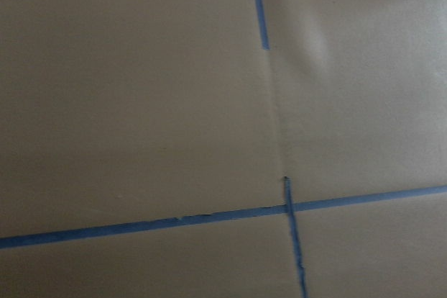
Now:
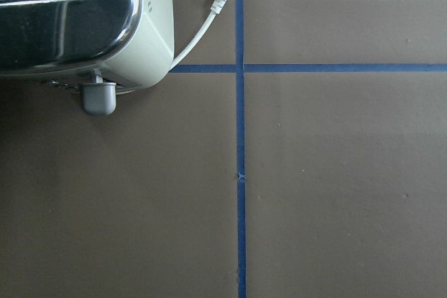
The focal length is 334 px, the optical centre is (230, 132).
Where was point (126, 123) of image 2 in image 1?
out of view
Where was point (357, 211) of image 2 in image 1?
out of view
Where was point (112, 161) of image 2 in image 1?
out of view
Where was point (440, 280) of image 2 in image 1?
out of view
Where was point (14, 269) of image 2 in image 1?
out of view
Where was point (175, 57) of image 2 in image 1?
out of view
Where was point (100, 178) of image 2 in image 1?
out of view
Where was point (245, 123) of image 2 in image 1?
out of view
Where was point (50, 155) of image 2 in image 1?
out of view
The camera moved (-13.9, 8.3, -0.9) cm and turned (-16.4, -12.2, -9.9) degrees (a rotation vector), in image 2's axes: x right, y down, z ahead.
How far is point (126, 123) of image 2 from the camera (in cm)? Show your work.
Same point in image 1: out of view, so can't triangulate
Depth by eye ≈ 41.1 cm
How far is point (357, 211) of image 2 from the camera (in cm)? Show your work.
Same point in image 1: out of view, so can't triangulate
Depth by eye ≈ 41.7 cm
